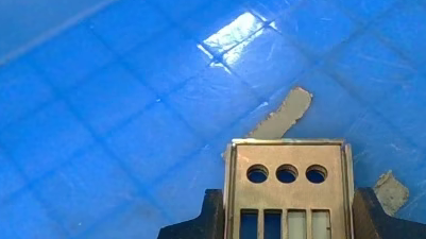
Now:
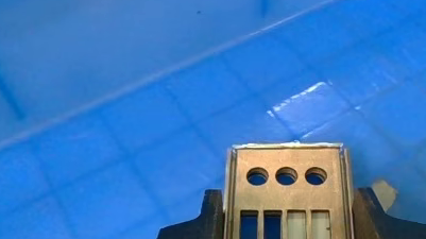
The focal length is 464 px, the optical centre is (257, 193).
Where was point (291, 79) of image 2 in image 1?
[209, 5]
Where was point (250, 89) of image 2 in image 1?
[171, 20]
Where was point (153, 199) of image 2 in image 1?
[90, 130]
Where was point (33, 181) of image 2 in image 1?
out of view
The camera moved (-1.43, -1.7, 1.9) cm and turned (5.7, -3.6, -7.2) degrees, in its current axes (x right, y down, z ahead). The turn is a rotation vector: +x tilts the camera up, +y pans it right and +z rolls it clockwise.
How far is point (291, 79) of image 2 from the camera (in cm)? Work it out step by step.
In image 1: (209, 5)
Lens distortion: small
Corrected for the turn = (209, 5) rotated by (-5.7, 3.6, 7.2) degrees = (260, 55)
Shift in x = 260 - 291 = -31 px
Pixels from centre = 260 - 257 = 3 px
Depth = (focal length * move right - pixels from centre * move ahead) / shift = (464 * (-1.43) - 3 * 1.9) / (-31) = (-663.52 - 5.7) / (-31) = -669.22 / (-31) = 21.6 cm
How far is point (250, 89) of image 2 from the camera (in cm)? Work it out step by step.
In image 1: (171, 20)
Lens distortion: small
Corrected for the turn = (171, 20) rotated by (-5.7, 3.6, 7.2) degrees = (222, 65)
Shift in x = 222 - 250 = -28 px
Pixels from centre = 222 - 257 = -35 px
Depth = (focal length * move right - pixels from centre * move ahead) / shift = (464 * (-1.43) - (-35) * 1.9) / (-28) = (-663.52 - (-66.5)) / (-28) = -597.02 / (-28) = 21.3 cm
